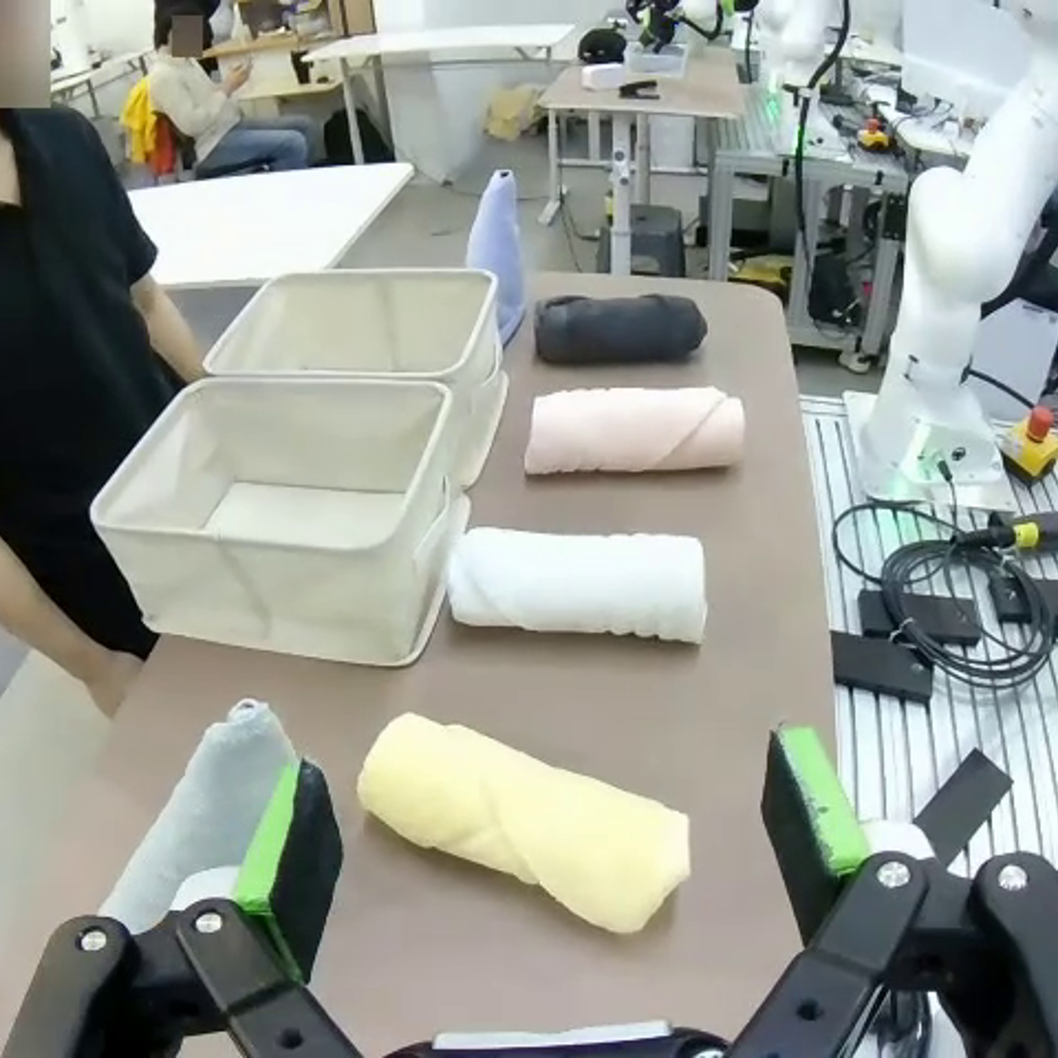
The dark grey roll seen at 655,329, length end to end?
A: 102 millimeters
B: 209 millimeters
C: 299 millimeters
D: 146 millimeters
B
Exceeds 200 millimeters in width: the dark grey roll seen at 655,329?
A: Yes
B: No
B
